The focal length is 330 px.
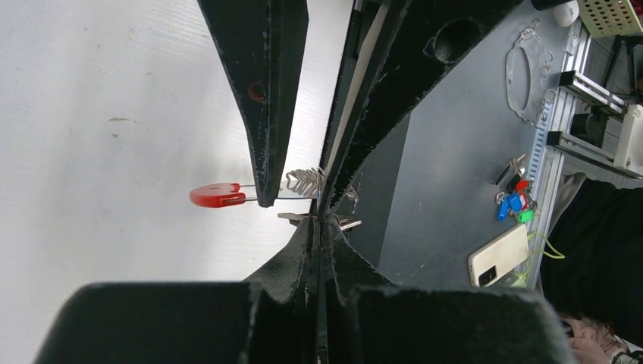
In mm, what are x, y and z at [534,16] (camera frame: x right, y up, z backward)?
(391, 316, -609)

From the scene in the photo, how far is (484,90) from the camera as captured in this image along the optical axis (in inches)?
22.47

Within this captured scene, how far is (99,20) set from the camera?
0.314m

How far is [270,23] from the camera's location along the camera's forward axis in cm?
6.7

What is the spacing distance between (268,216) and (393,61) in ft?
1.200

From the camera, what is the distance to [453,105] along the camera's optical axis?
0.541 metres

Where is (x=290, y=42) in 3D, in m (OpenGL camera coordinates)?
(-0.009, 0.036, -0.083)

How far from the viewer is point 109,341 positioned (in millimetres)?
30

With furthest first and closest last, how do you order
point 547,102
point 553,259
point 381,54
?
1. point 553,259
2. point 547,102
3. point 381,54

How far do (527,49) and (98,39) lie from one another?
2.215ft

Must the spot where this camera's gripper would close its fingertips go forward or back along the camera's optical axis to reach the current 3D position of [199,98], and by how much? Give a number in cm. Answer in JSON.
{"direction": "forward", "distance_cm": 21.4}

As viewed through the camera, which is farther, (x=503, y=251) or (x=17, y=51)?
(x=503, y=251)

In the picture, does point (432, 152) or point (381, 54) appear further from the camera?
point (432, 152)

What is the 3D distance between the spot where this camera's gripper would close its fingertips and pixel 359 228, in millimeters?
340

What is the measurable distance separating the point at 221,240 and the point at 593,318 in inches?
37.96

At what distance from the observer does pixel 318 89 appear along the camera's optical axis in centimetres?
42.6

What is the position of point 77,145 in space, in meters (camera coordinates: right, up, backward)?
(-0.242, 0.039, -0.317)

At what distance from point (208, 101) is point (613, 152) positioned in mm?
925

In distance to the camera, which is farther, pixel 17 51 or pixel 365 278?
pixel 17 51

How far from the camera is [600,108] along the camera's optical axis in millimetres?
737

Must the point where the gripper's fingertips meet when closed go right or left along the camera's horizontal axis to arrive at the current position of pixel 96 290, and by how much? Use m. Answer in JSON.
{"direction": "left", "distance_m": 0.022}

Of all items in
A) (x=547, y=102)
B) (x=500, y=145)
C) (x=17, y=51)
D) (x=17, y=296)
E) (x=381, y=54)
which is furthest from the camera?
(x=547, y=102)

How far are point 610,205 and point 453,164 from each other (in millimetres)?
584

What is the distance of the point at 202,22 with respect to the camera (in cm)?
35.5

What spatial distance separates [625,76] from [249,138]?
322.1cm

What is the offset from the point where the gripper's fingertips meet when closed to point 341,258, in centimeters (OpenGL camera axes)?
(0.6, -0.3, 5.5)

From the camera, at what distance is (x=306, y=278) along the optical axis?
82 millimetres
